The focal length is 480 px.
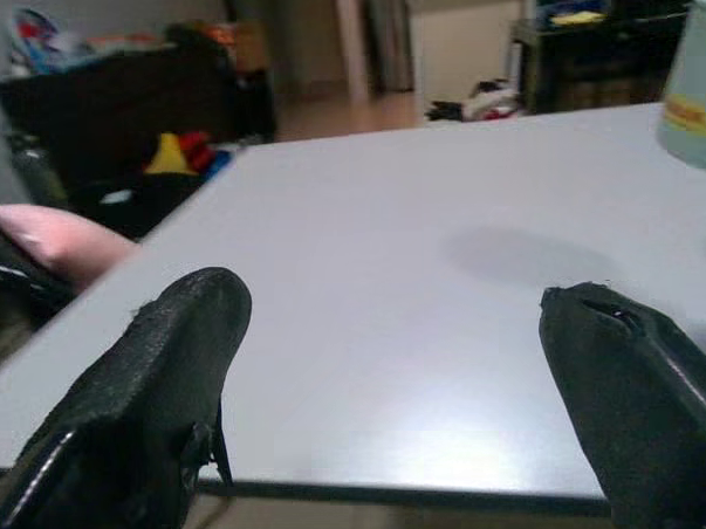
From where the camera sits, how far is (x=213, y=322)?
0.276ft

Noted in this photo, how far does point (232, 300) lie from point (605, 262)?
1.206 feet

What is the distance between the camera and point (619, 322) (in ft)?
0.251

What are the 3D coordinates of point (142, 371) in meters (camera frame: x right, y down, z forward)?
(-0.028, 0.014, 0.063)

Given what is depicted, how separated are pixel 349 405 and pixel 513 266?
0.632 feet

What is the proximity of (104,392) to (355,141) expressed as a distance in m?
0.801

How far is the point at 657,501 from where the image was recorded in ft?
0.212

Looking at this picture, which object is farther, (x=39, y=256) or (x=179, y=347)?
(x=39, y=256)

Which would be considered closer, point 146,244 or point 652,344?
point 652,344

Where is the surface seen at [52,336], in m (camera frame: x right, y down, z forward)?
(-0.261, 0.063, 0.410)

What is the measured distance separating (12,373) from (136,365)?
0.399 meters

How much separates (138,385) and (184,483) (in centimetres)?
1.9

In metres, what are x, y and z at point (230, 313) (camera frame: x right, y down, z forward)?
(-0.024, 0.010, 0.093)

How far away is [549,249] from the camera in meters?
0.411

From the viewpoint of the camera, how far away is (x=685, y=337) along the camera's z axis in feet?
0.230

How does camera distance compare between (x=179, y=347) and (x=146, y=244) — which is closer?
(x=179, y=347)

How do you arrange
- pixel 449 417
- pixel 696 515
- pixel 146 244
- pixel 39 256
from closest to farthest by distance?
pixel 696 515 → pixel 449 417 → pixel 146 244 → pixel 39 256

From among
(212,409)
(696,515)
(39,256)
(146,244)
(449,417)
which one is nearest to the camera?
(696,515)

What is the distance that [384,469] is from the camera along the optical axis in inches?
9.86

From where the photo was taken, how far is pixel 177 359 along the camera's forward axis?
6.9 cm

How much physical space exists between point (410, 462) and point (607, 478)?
0.190 m

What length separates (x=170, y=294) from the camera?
0.082 m

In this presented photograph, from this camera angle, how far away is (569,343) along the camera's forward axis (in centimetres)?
8.9
